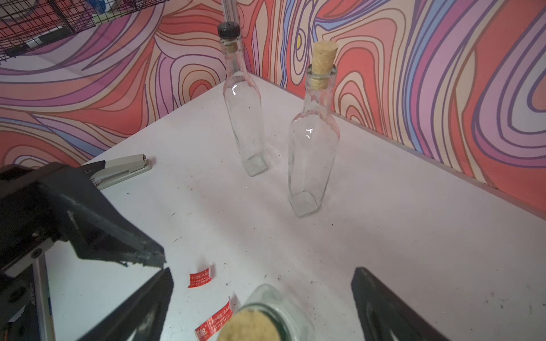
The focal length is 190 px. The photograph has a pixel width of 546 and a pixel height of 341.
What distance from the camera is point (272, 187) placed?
42.7 centimetres

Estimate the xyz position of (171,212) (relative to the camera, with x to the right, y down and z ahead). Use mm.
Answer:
(-199, 86, 416)

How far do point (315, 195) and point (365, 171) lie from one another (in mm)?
164

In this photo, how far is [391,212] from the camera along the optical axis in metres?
0.37

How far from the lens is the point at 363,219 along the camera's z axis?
14.40 inches

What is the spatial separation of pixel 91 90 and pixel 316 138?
0.60 meters

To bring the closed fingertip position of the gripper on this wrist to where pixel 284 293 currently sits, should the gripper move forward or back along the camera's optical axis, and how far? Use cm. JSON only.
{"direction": "forward", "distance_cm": 21.4}

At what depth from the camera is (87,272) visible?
361 millimetres

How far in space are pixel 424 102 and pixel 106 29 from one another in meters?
0.76

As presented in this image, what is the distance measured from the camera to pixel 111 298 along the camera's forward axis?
1.086 ft

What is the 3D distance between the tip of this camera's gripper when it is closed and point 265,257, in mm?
266

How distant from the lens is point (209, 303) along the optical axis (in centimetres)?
31.2

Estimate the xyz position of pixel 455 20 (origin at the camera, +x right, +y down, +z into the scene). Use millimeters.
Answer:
(320, -231, 317)

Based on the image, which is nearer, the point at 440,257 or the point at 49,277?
the point at 440,257

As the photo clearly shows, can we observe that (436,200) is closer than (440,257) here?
No

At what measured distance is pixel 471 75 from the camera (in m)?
0.34

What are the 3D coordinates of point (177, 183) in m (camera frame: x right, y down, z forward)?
(-0.206, 0.031, 0.461)

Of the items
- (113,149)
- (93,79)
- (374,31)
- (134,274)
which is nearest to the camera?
(134,274)

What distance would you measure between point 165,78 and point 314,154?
0.58m

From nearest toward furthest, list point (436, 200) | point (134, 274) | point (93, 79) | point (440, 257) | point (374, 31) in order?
point (440, 257) → point (134, 274) → point (436, 200) → point (374, 31) → point (93, 79)

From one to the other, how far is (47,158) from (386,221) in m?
0.83

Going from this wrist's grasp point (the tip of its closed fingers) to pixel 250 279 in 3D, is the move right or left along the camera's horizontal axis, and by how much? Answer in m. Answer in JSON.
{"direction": "left", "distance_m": 0.023}

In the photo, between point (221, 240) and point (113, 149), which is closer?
point (221, 240)

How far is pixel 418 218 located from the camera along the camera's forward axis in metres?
0.36

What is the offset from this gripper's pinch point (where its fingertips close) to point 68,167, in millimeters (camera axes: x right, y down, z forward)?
(-135, -52, 37)

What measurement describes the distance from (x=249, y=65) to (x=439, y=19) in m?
0.58

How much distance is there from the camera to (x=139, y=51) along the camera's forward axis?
0.54 meters
